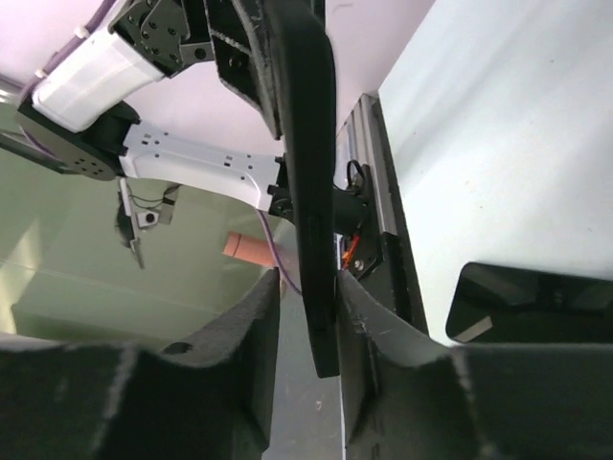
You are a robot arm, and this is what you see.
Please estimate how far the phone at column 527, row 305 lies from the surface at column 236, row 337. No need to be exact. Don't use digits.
Twenty-five centimetres.
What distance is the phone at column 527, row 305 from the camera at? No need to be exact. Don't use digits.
Twenty-six centimetres.
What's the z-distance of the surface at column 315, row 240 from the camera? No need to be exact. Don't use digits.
Eleven centimetres.
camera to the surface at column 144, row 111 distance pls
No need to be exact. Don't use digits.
Seventy-nine centimetres.
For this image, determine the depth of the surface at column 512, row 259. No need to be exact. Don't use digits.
Thirty centimetres.
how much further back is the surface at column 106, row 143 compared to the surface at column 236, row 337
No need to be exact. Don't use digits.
Thirty-seven centimetres.
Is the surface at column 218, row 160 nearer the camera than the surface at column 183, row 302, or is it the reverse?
The surface at column 218, row 160.
